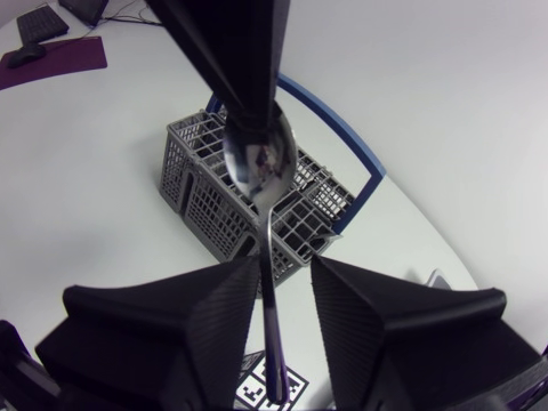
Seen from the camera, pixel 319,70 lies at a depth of 73.1 cm.
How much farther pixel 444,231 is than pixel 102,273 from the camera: 39.1 cm.
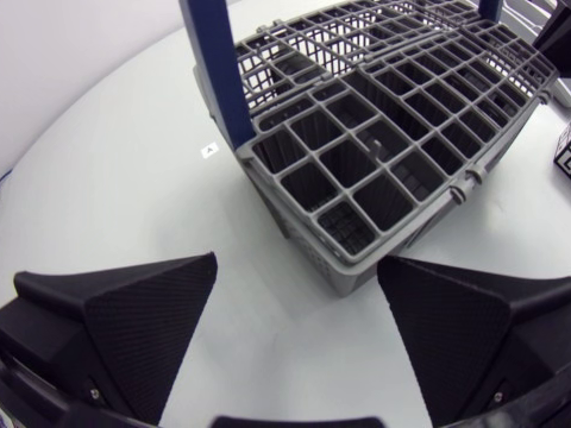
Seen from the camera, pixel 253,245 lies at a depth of 21.6 cm.
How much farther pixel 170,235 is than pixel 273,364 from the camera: 5.8 cm.
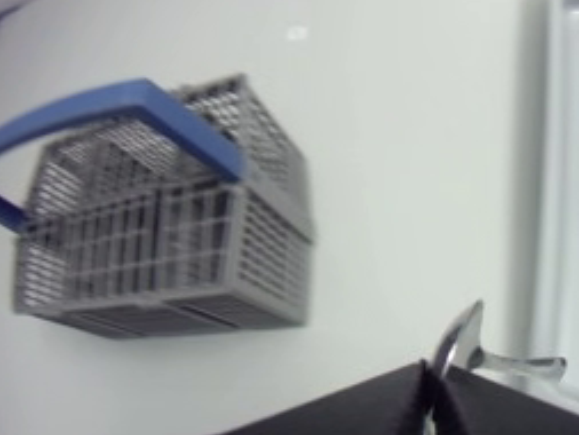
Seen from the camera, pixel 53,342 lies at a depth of 50.9 cm.
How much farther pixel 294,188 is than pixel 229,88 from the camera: 5.3 cm.
